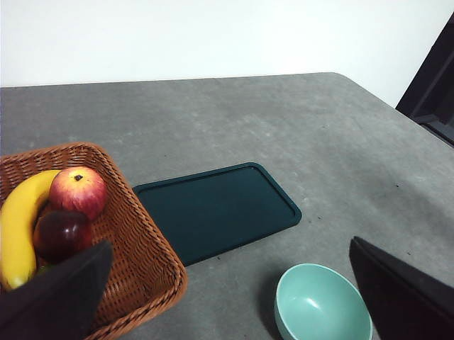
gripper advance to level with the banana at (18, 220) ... 232mm
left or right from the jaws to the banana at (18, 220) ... left
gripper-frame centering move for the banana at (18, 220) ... 254mm to the left / 119mm down
